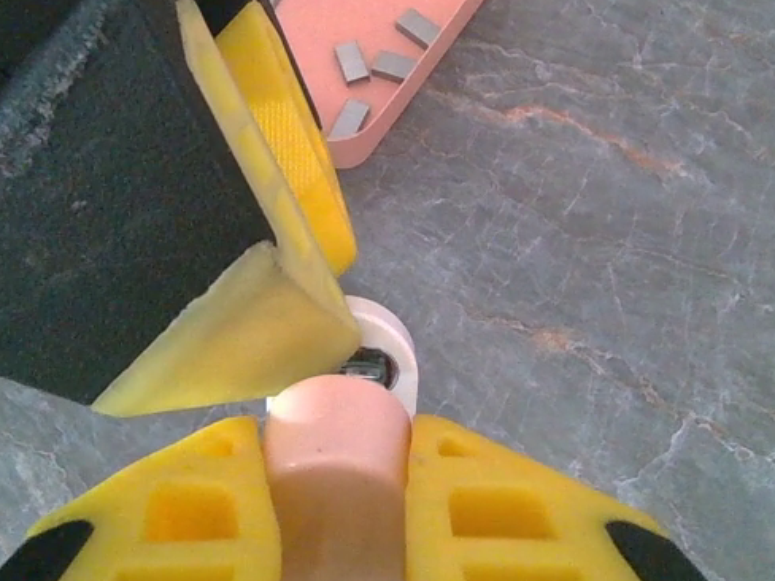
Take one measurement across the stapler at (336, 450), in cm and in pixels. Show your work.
Real size ≈ 1.8 cm
Endpoints: (266, 450), (407, 450)
Size in the image = 407 - 266 = 141 px
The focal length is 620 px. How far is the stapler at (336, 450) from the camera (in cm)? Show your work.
Distance = focal length × real size / size in the image = 620 × 1.8 / 141 = 7.9 cm
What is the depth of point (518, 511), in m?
0.066
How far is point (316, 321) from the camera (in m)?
0.093
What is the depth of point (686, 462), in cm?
24.9
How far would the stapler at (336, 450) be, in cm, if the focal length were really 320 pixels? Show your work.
Distance = focal length × real size / size in the image = 320 × 1.8 / 141 = 4.1 cm
